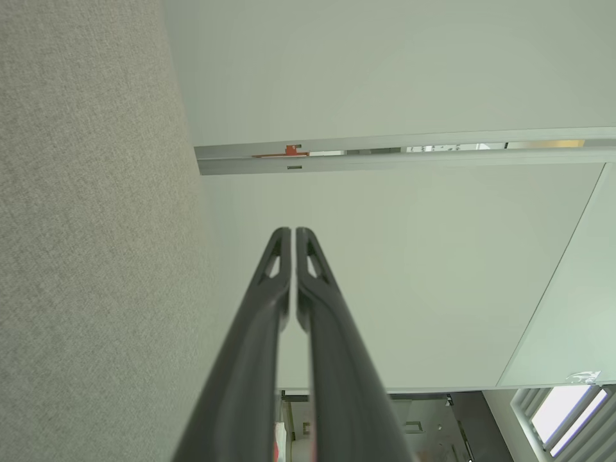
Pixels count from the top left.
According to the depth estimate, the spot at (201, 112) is 67.0 cm from the camera.
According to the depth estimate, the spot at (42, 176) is 15.8 cm from the camera.
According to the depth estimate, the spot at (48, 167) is 16.1 cm from the camera.
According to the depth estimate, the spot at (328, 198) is 79.9 cm from the camera.
